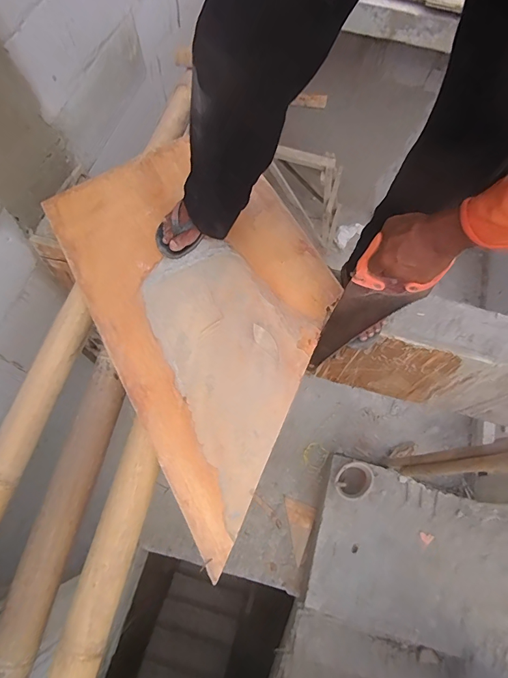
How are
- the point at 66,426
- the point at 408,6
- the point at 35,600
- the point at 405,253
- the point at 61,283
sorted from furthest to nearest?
the point at 408,6 → the point at 66,426 → the point at 61,283 → the point at 35,600 → the point at 405,253

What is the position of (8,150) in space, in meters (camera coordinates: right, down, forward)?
(-0.545, -0.418, 0.842)

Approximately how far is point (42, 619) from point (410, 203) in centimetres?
92.9

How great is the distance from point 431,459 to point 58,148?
229.5 cm

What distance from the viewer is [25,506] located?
1.37 metres

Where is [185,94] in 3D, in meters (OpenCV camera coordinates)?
(-0.191, -0.677, 1.053)

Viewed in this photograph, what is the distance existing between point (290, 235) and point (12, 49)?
27.35 inches

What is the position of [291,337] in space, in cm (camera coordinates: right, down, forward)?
(7.9, -0.3, 80.2)

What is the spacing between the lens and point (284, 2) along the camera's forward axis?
44.9 cm

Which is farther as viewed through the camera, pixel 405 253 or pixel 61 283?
pixel 61 283

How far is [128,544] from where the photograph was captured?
27.23 inches

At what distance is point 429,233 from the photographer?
464 mm

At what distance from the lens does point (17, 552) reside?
4.346ft

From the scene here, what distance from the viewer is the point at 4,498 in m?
0.72

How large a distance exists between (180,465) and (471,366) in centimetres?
71.8

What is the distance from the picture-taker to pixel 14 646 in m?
0.63

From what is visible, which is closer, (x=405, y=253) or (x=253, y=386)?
(x=405, y=253)

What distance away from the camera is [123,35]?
44.53 inches

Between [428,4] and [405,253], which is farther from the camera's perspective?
[428,4]

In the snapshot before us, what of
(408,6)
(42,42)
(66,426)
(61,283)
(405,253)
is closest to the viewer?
(405,253)

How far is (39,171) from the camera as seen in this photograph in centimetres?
94.7

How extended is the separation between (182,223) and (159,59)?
958 mm

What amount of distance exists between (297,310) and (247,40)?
1.576 feet
